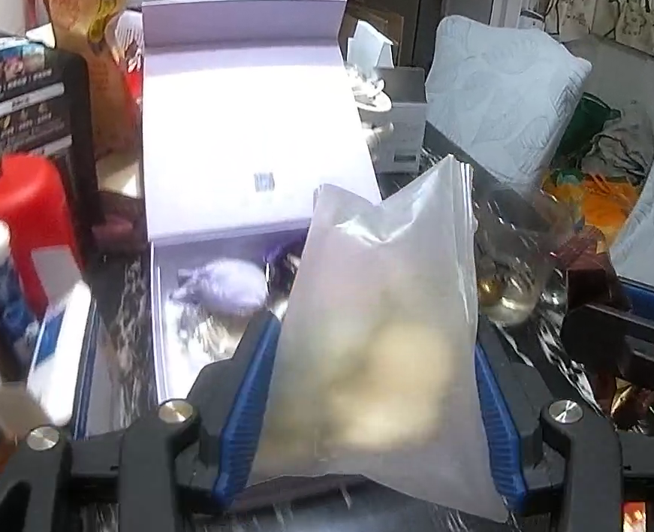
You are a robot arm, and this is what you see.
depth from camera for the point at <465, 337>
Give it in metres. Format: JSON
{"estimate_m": 0.103}
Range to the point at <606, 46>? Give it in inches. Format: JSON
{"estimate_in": 75.3}
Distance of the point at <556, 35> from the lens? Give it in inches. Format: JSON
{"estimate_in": 68.6}
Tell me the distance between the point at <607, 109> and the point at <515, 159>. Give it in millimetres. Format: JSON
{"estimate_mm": 1596}
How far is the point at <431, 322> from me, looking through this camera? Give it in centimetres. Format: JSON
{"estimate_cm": 10.4}
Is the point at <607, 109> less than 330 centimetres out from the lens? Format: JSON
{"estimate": true}
